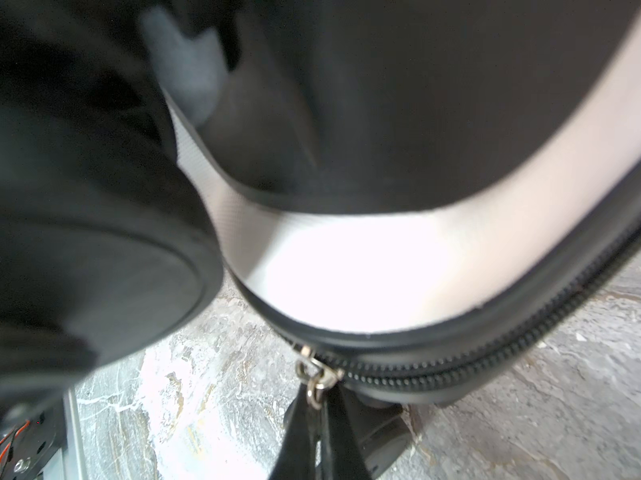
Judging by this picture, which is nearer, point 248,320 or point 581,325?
point 581,325

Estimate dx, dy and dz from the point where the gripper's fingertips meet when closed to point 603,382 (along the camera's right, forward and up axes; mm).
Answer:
(147, 46, -18)

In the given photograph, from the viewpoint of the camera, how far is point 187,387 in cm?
24.2

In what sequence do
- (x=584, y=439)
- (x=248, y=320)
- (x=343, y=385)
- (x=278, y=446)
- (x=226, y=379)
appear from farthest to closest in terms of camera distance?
(x=248, y=320), (x=226, y=379), (x=278, y=446), (x=584, y=439), (x=343, y=385)

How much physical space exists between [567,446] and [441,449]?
5.7 cm

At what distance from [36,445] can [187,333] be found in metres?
0.20

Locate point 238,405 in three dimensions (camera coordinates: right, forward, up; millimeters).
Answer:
(-65, 213, -123)

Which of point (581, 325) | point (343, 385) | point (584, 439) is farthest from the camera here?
point (581, 325)

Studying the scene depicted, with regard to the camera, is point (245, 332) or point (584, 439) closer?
point (584, 439)

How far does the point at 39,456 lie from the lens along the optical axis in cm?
26.6

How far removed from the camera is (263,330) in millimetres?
240

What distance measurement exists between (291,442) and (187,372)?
9.06 inches

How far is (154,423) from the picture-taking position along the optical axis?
0.24m

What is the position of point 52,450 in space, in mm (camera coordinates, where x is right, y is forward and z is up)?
(-275, 269, -203)

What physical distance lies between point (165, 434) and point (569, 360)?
0.29 m

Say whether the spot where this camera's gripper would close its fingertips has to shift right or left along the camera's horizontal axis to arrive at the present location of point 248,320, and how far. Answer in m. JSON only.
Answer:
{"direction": "left", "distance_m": 0.064}

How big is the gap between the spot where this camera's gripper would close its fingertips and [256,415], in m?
0.14

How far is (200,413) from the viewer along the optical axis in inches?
8.78

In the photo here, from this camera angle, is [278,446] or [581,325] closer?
[581,325]

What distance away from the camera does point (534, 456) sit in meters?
0.14

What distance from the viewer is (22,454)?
27.5 cm

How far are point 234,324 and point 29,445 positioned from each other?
26.1cm

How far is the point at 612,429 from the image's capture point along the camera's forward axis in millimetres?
132

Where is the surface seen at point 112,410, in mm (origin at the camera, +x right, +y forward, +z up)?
(-208, 265, -160)

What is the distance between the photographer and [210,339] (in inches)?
10.19

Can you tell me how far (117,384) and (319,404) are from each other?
31.1cm
